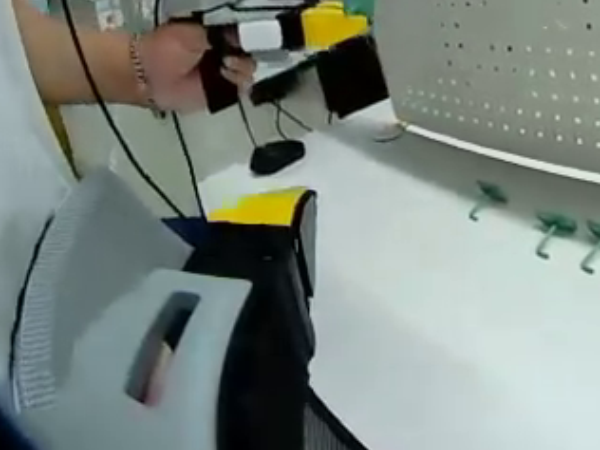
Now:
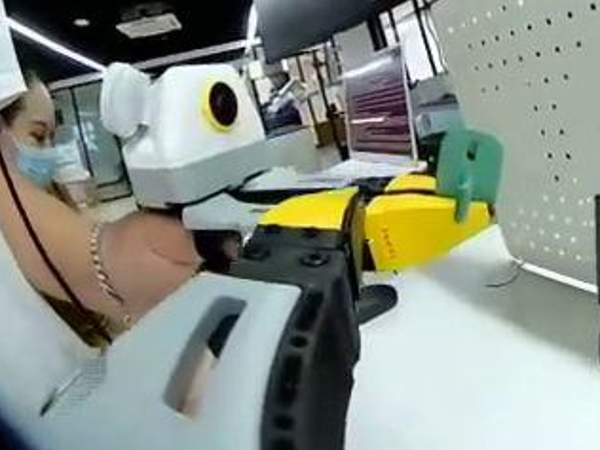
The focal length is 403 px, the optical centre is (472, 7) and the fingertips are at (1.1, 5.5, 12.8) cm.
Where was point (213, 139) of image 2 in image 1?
out of view
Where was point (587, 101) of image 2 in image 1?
[485, 0]
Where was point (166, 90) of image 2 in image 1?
out of view
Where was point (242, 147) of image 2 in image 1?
out of view
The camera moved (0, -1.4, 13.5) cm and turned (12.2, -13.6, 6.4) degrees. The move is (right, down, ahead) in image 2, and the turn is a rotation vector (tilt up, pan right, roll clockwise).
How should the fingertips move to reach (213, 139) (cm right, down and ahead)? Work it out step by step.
In image 1: out of view, so can't triangulate
Depth ≈ 15.4 cm
Right of the camera ≈ -12.3 cm
Down from the camera ≈ 6.3 cm
Offset = (right, down, depth) − fingertips = (-12.3, 6.3, 15.4) − (1.1, 5.5, 12.8) = (-13.4, 0.8, 2.6) cm
Would the fingertips close on that exact spot? no
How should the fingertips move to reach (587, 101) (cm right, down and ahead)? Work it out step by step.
In image 1: (485, 0)
Lens distortion: too large to triangulate
Depth ≈ 32.8 cm
Right of the camera ≈ 9.8 cm
Down from the camera ≈ 8.1 cm
Offset = (right, down, depth) − fingertips = (9.8, 8.1, 32.8) − (1.1, 5.5, 12.8) = (8.7, 2.6, 20.0) cm
Would the fingertips close on that exact spot? no
